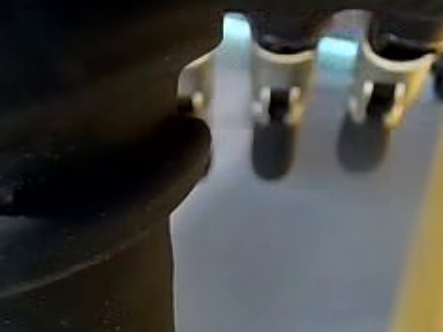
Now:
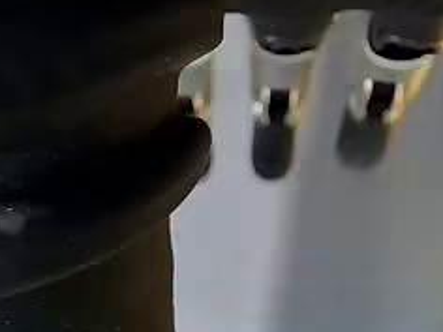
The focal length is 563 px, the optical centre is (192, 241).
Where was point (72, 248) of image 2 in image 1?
on the gripper
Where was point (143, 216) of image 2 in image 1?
on the gripper
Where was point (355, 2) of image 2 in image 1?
on the gripper
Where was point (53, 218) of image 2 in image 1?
on the gripper
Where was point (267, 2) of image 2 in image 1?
on the gripper
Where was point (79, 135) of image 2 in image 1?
on the gripper
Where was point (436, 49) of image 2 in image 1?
on the gripper
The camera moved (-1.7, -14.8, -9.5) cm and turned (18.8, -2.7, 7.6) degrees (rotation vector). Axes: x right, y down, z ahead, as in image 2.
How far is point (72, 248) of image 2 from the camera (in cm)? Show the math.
Same point in image 1: it moves with the camera, so can't triangulate
Depth: about 6.5 cm
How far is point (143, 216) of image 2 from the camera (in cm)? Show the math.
Same point in image 1: it moves with the camera, so can't triangulate
Depth: about 7.0 cm
